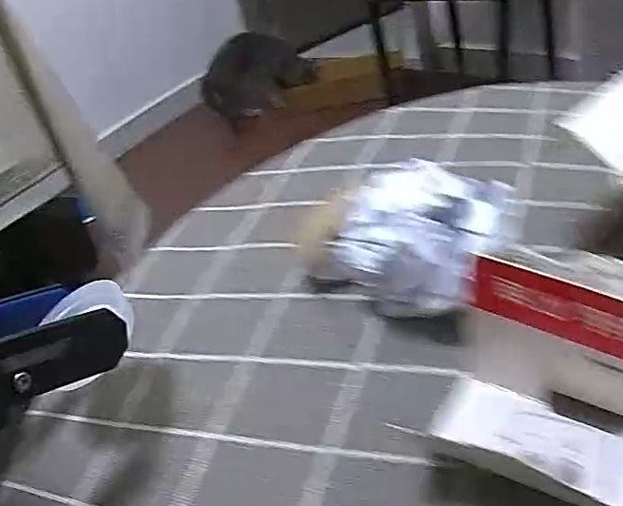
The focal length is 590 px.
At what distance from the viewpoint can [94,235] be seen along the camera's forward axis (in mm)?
1443

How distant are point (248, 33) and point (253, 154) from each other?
0.49 metres

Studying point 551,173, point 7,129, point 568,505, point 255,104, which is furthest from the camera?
point 255,104

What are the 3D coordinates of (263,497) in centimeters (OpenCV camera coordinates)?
(-1.5, 6.7, 15.3)

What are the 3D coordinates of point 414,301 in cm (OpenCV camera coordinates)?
(3.2, 1.5, 17.9)

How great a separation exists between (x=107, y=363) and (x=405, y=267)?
0.09m

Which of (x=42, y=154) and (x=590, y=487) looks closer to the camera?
(x=590, y=487)

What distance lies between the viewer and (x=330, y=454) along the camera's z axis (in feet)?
0.52

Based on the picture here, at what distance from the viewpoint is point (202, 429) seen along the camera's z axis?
181 millimetres

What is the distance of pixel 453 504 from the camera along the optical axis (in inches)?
5.32

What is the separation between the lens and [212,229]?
282 millimetres

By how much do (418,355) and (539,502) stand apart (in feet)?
0.21

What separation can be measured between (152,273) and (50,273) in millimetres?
1199

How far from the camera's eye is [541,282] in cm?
12.7

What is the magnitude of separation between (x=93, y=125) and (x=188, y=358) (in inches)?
79.38

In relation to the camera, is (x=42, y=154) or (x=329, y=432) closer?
(x=329, y=432)

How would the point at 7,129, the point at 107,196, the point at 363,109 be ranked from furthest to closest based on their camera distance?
the point at 363,109 → the point at 107,196 → the point at 7,129

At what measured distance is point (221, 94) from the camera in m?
1.89

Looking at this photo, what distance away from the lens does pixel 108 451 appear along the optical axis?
185 millimetres

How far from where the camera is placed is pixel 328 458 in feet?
0.52

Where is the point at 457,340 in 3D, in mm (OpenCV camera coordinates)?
(46, 28, 181)

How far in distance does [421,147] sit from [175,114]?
82.52 inches

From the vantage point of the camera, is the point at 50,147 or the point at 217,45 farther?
the point at 217,45
